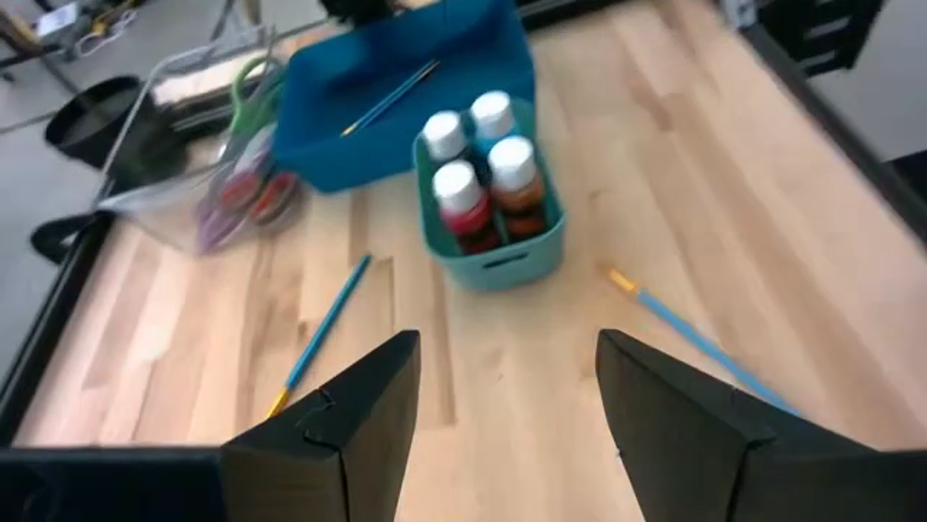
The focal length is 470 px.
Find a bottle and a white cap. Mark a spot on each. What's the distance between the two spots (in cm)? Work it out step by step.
Bottle: at (461, 196), depth ≈ 29.9 cm
White cap: at (490, 109), depth ≈ 32.8 cm
Offset across the image ≈ 6.8 cm
Depth offset = 32.8 - 29.9 = 2.9 cm
Total distance = sqrt(offset across the image^2 + depth offset^2) = sqrt(6.8^2 + 2.9^2) = 7.4 cm
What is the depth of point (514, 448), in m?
0.296
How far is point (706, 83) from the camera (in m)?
0.428
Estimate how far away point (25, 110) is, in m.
3.012
